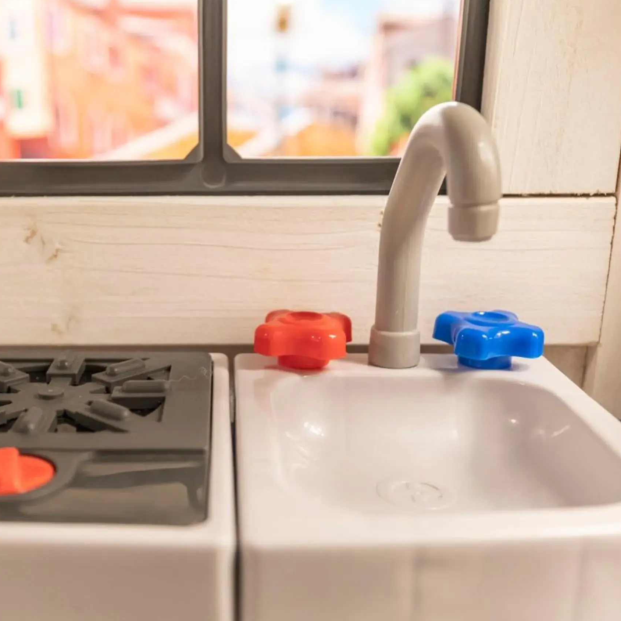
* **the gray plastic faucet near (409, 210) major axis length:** 153 mm
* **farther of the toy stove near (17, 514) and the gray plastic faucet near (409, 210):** the gray plastic faucet
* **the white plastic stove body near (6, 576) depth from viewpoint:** 515 mm
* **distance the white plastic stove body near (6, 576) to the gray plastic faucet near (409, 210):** 314 mm
